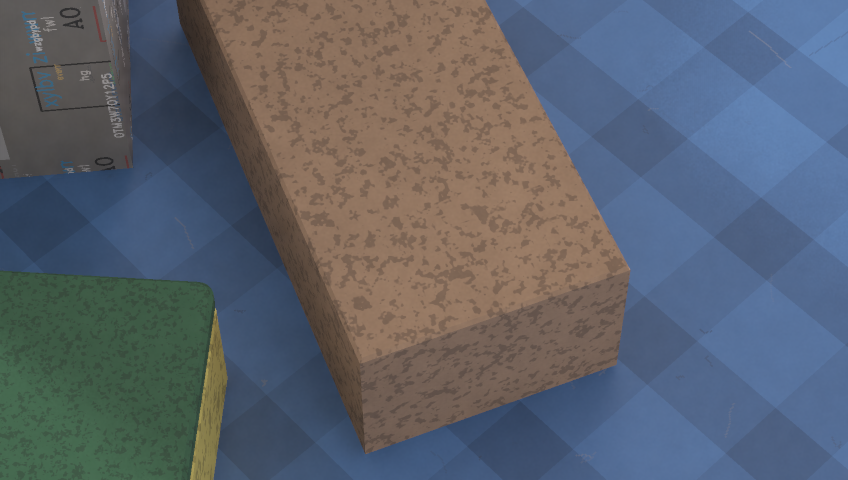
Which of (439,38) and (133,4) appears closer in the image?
(439,38)

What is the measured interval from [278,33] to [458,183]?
0.190 ft

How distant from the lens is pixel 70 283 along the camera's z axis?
43.7 cm

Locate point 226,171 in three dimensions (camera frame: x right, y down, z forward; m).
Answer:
(-0.047, -0.016, 0.499)

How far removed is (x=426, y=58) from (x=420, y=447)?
87mm

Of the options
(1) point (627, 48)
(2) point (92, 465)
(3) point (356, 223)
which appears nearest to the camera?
(2) point (92, 465)

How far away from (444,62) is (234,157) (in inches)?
2.58

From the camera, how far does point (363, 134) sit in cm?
45.3

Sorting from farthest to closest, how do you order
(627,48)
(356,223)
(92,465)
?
1. (627,48)
2. (356,223)
3. (92,465)

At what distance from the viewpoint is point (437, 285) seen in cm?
43.2

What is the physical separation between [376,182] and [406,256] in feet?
0.066

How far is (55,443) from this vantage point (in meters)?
0.416

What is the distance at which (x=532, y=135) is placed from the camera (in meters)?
0.453

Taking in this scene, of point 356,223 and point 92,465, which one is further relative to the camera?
point 356,223

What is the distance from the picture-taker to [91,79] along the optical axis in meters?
0.468

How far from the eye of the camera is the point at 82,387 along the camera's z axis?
1.387ft

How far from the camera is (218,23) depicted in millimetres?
470

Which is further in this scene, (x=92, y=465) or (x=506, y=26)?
(x=506, y=26)

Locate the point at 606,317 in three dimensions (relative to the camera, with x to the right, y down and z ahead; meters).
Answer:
(0.039, 0.017, 0.448)

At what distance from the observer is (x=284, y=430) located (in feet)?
1.509

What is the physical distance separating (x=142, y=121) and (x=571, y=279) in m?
0.130

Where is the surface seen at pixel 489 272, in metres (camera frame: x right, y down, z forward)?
(0.014, 0.007, 0.433)
